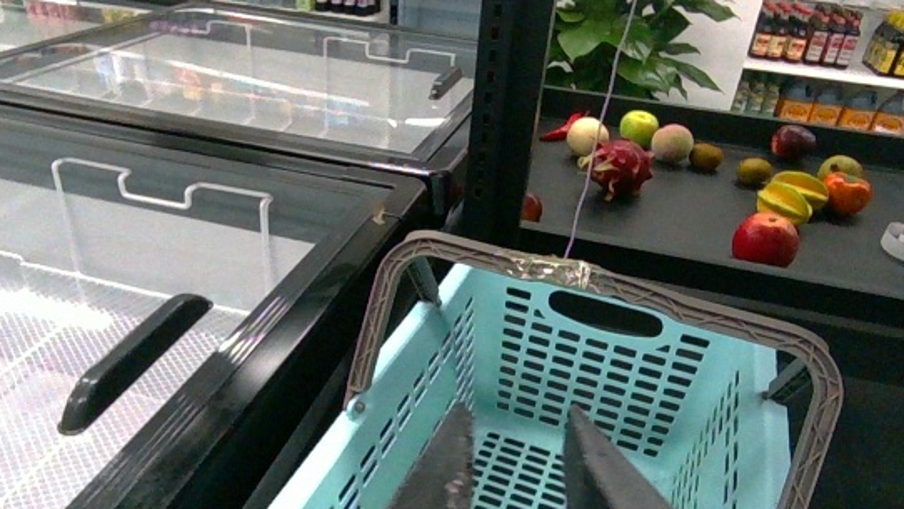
Estimate the straight-line distance from the gripper tips to the tape-wrapped handle seen at <572, 274>.
roughly 0.306 m
